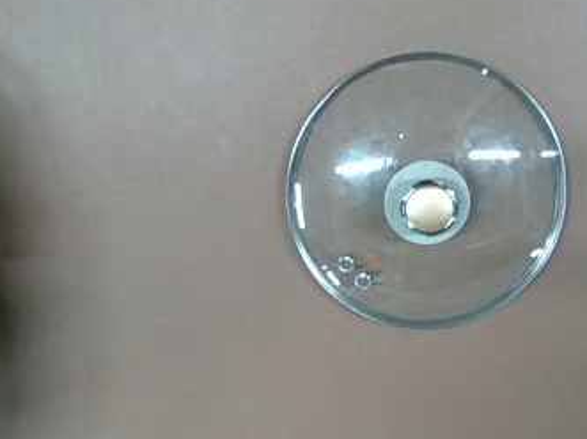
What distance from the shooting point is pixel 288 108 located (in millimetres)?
593

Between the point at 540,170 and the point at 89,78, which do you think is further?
the point at 89,78

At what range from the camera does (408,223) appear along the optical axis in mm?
541

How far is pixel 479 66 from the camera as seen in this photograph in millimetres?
564

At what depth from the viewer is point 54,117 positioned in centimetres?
62.1

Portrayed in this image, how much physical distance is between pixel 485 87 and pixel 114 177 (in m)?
0.331

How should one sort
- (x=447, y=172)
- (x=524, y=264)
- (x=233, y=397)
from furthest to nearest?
(x=233, y=397)
(x=524, y=264)
(x=447, y=172)

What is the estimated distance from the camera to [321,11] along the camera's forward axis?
1.885ft

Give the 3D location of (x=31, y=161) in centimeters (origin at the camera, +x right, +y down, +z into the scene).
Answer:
(-23.0, -5.1, 63.1)

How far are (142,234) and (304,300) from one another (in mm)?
156

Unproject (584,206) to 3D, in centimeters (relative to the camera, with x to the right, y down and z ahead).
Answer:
(25.2, -1.2, 57.5)

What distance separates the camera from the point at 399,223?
0.551m

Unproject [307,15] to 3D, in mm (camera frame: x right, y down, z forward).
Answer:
(13, -170, 577)

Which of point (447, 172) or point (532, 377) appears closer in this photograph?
point (447, 172)

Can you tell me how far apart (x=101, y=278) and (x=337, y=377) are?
0.234 metres

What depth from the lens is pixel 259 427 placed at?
652 mm

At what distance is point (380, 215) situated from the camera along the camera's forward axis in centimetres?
59.5

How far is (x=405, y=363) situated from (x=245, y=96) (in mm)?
279

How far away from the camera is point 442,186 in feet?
1.752

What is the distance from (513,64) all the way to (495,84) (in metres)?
0.022

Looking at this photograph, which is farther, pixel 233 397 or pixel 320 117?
pixel 233 397

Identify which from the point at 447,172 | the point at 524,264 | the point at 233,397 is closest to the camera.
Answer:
the point at 447,172

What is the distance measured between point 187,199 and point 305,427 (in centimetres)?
24.0
